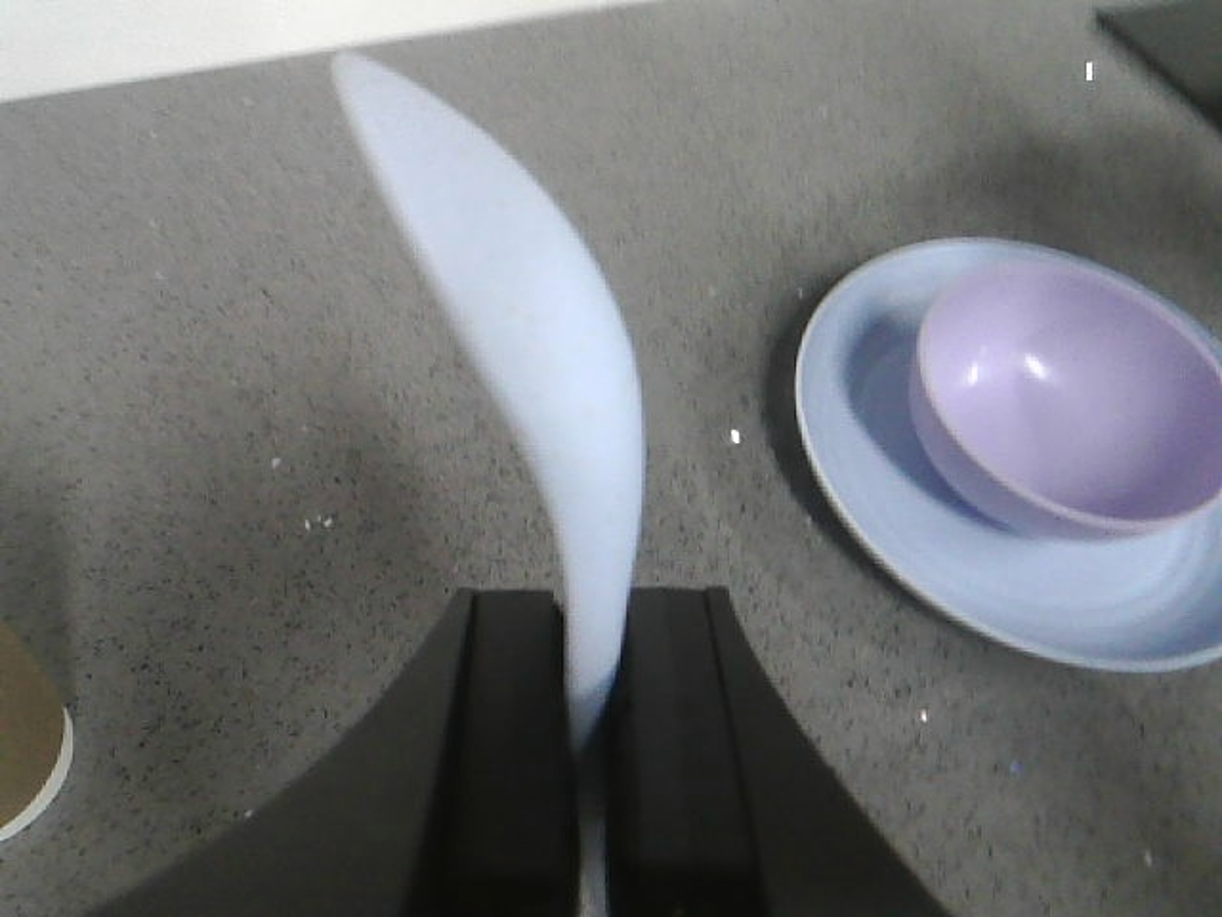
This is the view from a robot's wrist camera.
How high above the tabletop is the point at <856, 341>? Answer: 1.8 centimetres
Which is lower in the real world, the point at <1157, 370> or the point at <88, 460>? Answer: the point at <88, 460>
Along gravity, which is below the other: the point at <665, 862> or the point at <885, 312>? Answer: the point at <885, 312>
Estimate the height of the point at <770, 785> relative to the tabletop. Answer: 27.7 centimetres
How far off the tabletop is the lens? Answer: 36.0 centimetres
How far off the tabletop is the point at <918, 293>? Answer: 1.7 centimetres
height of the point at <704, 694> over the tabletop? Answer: 26.6 centimetres
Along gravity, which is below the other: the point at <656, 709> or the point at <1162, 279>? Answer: the point at <1162, 279>
